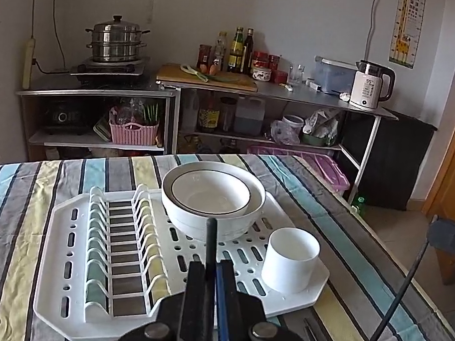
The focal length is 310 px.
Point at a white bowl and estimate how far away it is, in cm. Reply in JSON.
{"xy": [192, 222], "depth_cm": 40.7}
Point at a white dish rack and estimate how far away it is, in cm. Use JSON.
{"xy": [114, 255], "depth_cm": 41.5}
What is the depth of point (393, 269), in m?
0.45
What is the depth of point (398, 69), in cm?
165.2
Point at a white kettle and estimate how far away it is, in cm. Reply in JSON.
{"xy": [366, 89], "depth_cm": 128.6}
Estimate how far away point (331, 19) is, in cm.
149.2
